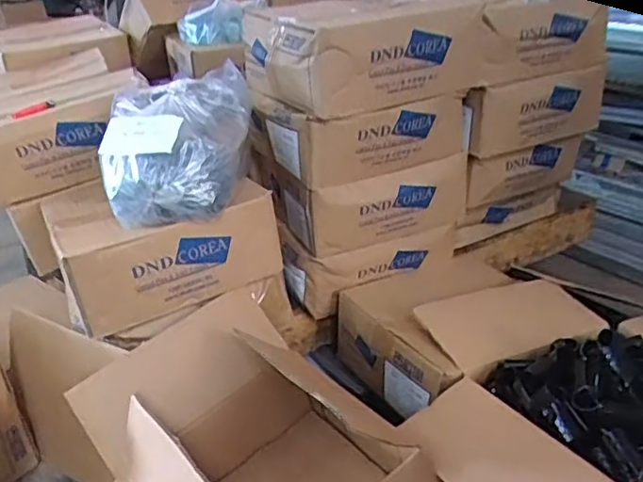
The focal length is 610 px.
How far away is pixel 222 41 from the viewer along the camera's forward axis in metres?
1.71

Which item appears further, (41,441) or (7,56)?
(7,56)

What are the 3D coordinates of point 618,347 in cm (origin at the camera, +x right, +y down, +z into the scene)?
(38.7, 13.9, 79.5)

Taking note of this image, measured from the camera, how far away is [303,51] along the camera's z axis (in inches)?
39.54

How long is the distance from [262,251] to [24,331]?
0.42 metres

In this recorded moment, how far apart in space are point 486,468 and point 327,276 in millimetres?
466

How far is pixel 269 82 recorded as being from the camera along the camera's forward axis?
110.0 cm

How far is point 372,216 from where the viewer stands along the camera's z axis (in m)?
1.05

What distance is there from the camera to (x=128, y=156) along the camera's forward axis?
886 mm

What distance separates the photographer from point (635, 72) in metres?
2.22

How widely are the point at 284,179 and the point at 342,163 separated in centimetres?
15.9

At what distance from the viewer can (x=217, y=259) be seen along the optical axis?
3.135ft

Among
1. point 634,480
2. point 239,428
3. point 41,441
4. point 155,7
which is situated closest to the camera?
point 634,480

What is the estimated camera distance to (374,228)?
1.06m

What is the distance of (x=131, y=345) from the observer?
946mm

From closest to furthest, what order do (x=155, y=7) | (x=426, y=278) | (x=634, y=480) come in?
(x=634, y=480) → (x=426, y=278) → (x=155, y=7)

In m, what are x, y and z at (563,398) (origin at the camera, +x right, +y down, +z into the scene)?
(0.298, 0.194, 0.752)

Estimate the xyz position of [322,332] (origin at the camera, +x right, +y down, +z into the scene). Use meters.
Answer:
(0.003, 0.176, 1.168)

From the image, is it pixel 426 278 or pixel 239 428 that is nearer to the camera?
pixel 239 428

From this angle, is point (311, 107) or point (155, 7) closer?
point (311, 107)

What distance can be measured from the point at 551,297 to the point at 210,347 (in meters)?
0.58

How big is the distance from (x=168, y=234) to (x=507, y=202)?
69.0cm

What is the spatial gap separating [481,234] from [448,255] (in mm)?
101
